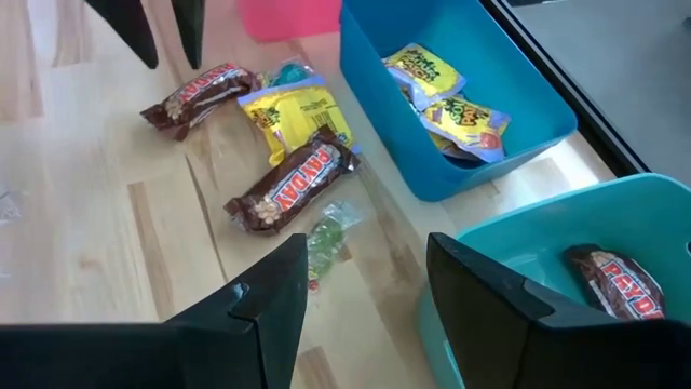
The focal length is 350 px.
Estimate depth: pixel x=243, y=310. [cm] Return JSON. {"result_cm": 6.1}
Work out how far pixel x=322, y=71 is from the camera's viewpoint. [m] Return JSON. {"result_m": 0.334}
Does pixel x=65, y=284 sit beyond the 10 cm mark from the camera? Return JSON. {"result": true}
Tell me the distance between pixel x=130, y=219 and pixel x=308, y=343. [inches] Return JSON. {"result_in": 5.8}
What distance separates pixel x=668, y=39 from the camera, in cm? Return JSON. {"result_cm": 195.8}
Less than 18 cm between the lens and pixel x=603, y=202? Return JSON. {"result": false}
